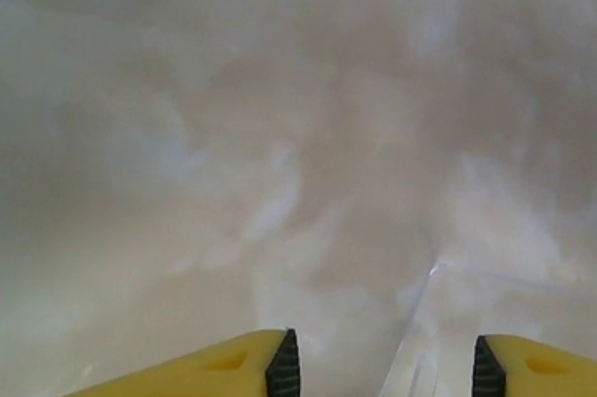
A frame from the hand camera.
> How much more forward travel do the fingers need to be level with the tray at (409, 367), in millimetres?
46 millimetres along the approach axis.
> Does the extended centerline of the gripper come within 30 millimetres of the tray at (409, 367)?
No
